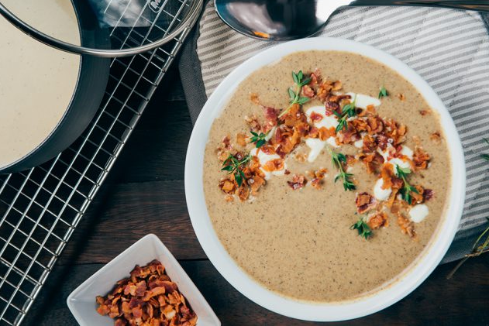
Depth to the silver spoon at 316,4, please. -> It's about 38.8 centimetres away.
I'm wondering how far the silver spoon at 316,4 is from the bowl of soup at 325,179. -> I'd say 9.9 centimetres.
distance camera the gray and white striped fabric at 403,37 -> 38.9 centimetres or so.
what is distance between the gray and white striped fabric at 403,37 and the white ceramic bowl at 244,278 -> Roughly 15.9 centimetres.
